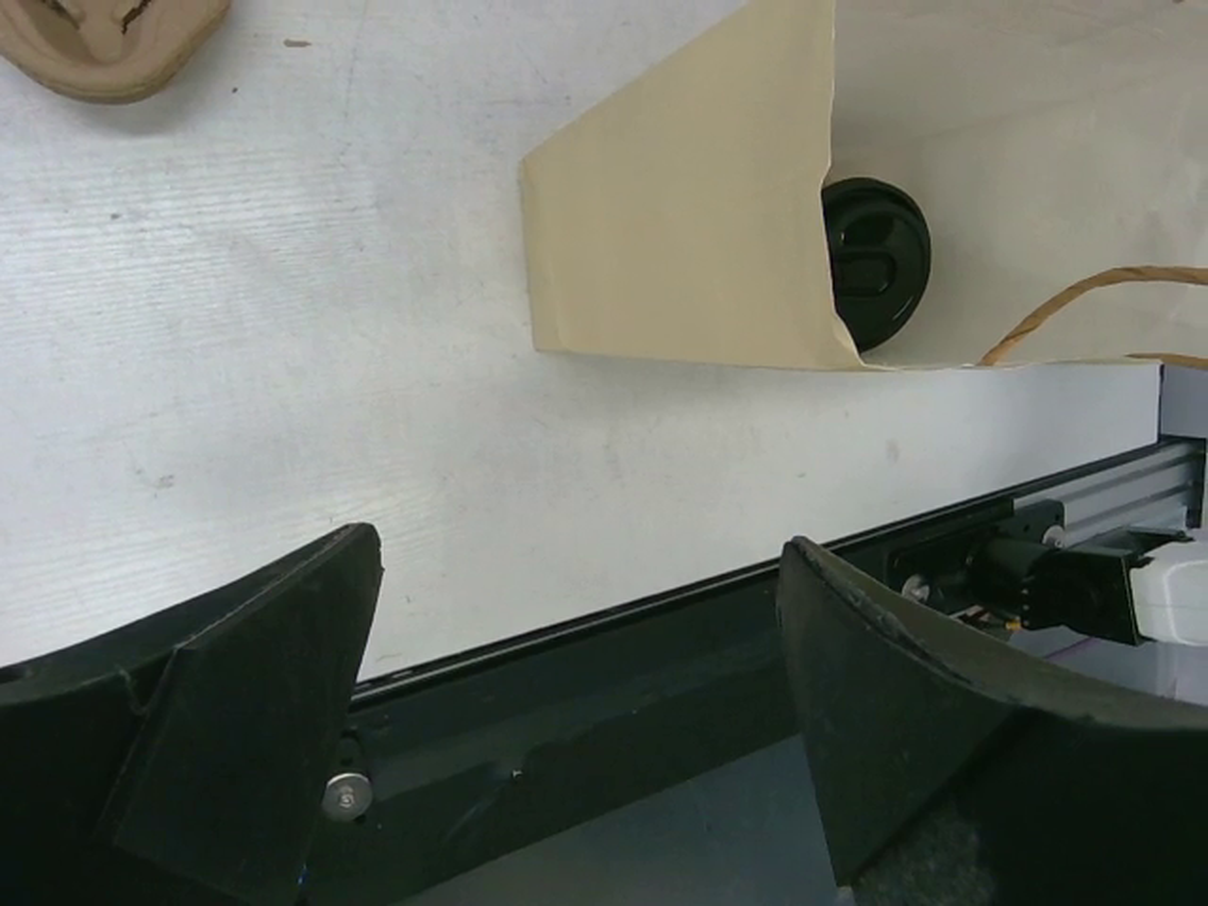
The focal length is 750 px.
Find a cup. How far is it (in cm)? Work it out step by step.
Location: (878, 255)
Edges: (871, 179), (891, 336)
Size in pixels = sqrt((891 - 871)^2 + (336 - 179)^2) = 158 px
Actual size ≈ 8.1 cm
Depth = focal length * actual size / size in pixels = 750 * 8.1 / 158 = 38.4 cm
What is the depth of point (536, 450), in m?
0.455
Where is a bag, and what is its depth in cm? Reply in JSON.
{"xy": [689, 208], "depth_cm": 25.7}
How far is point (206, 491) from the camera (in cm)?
38.5
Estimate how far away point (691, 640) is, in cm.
52.4
